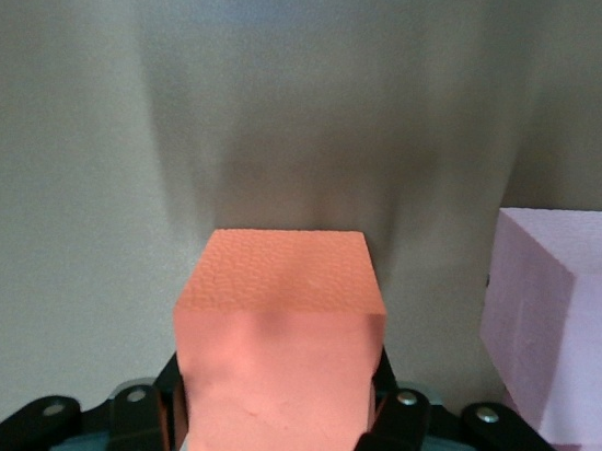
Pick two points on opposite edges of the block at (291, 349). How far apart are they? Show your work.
Physical size ≈ 5.8 cm
Opposite edges: (177, 349), (381, 349)
Apparent size = 381 − 177 = 204 px
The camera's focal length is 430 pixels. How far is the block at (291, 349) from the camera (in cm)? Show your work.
Distance = focal length × physical size / apparent size = 430 × 5.8 / 204 = 12.2 cm
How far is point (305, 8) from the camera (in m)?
0.146
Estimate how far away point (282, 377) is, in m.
0.123
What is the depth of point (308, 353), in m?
0.120
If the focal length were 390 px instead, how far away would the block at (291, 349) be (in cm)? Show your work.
Distance = focal length × physical size / apparent size = 390 × 5.8 / 204 = 11.1 cm
